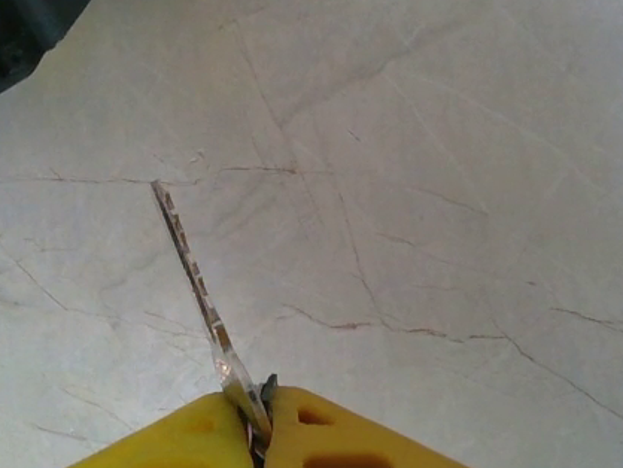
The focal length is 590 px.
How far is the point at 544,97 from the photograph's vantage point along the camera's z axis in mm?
176

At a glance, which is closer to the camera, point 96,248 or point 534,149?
point 534,149

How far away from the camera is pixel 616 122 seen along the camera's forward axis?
171 millimetres

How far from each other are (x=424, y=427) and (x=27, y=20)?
0.162 metres

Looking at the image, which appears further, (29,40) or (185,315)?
(185,315)

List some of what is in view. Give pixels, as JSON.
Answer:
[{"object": "key", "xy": [194, 277]}]

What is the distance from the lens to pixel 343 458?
0.073 metres

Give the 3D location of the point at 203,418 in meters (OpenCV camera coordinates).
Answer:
(-0.015, 0.025, 0.080)

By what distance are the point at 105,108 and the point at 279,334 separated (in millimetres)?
108

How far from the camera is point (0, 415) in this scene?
23.1 cm

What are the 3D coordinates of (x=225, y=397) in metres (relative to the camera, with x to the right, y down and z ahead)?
(-0.013, 0.024, 0.087)

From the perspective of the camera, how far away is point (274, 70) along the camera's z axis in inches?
7.79

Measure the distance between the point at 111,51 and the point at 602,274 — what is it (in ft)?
0.599

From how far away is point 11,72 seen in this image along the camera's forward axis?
0.140 metres

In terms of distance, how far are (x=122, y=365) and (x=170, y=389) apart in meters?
0.021

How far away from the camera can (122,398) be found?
8.46 inches

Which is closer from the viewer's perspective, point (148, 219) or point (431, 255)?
point (431, 255)

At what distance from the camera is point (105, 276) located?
0.711 feet
